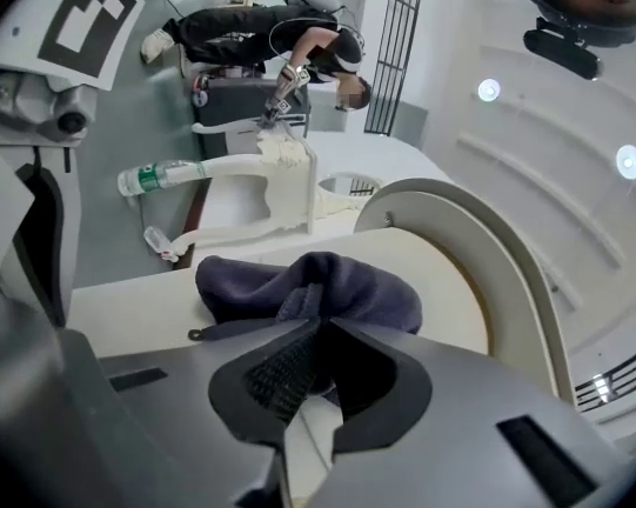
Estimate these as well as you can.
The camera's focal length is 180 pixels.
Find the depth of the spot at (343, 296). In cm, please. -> about 12.2 centimeters
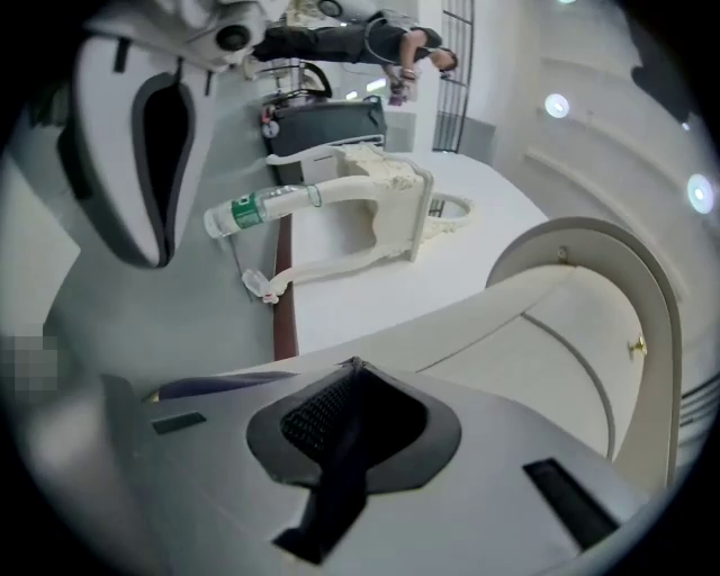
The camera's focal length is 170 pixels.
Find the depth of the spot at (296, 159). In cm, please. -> about 113.5 centimeters
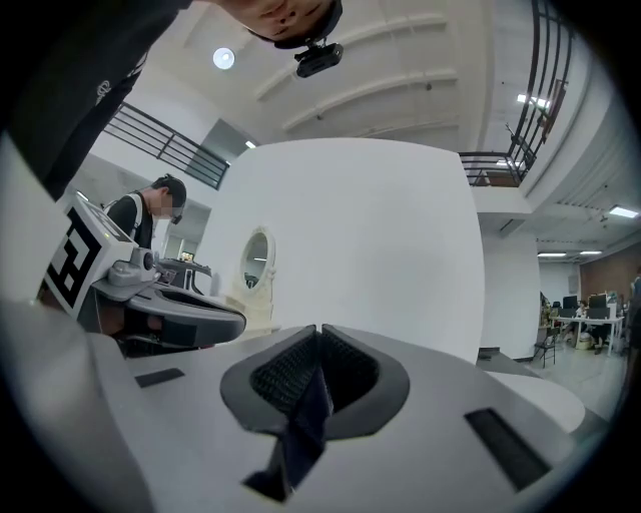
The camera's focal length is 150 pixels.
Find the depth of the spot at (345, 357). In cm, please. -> about 8.3 centimeters
